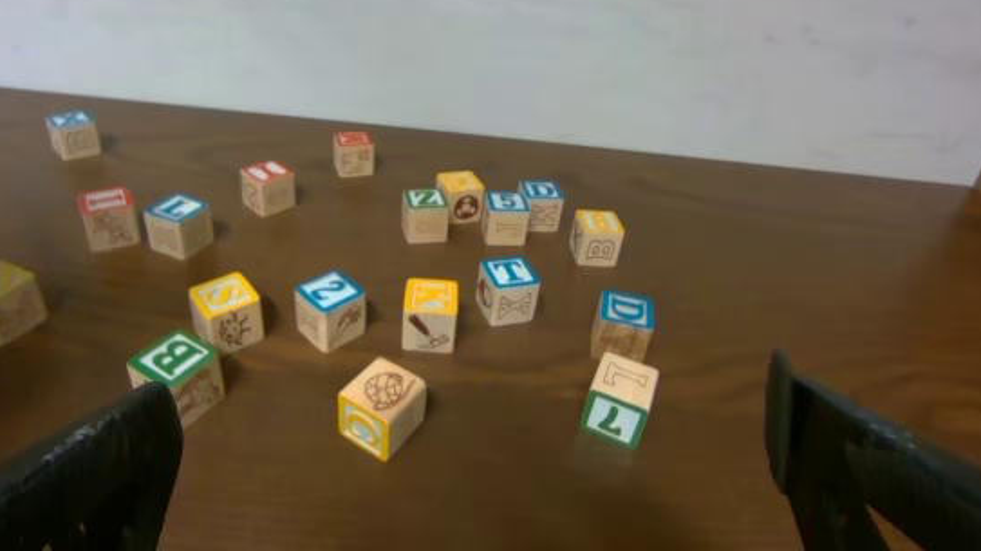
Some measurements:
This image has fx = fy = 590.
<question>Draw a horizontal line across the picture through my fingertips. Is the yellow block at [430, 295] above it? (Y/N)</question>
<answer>Y</answer>
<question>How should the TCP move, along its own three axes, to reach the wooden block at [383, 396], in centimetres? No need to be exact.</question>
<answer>left by 4 centimetres, then down by 11 centimetres, then forward by 14 centimetres</answer>
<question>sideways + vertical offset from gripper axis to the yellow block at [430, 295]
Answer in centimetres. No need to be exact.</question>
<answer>left by 2 centimetres, then down by 11 centimetres</answer>
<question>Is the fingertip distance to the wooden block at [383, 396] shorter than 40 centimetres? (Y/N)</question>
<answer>Y</answer>
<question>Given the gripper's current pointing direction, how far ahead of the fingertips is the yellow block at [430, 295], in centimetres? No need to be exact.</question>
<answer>22 centimetres</answer>
